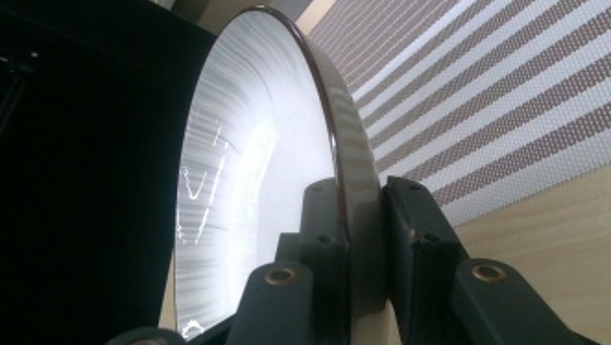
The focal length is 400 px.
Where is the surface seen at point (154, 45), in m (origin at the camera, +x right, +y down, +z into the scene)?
(-0.574, -0.486, 1.567)

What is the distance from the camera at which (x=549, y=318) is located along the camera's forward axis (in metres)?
0.055

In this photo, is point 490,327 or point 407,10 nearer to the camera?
point 490,327

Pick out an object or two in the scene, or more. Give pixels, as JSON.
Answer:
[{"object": "plate", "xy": [305, 172]}]

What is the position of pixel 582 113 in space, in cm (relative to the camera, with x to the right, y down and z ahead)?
(12.6, -2.7, 17.5)

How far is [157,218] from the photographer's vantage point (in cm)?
160.9

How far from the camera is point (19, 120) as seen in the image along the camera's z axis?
1408 mm

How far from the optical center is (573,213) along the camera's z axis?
6.52 inches

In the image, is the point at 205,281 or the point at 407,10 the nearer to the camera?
the point at 205,281

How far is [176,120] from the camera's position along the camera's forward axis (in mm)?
1661

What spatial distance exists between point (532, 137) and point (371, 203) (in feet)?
0.470

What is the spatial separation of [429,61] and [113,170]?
151.2 cm

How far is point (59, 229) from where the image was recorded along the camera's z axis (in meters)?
1.427

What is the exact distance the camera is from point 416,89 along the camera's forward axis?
0.917 feet

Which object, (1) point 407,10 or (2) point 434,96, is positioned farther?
(1) point 407,10

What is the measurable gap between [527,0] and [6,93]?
5.408 ft

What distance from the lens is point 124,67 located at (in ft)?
5.126

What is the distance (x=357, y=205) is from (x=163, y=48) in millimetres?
1659
